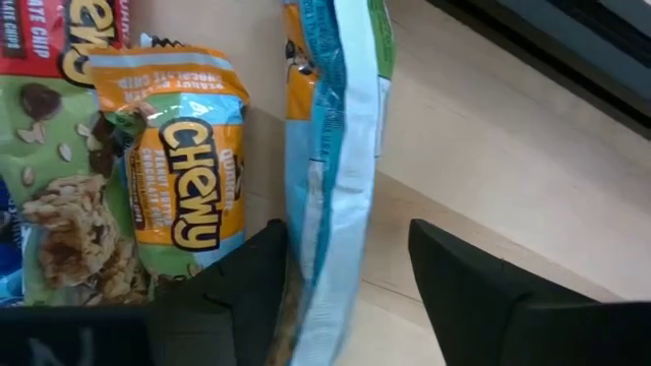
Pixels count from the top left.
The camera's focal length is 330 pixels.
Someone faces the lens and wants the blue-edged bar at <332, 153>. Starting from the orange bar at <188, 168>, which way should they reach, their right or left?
left
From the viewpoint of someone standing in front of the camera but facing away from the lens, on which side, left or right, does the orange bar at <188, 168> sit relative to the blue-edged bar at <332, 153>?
left
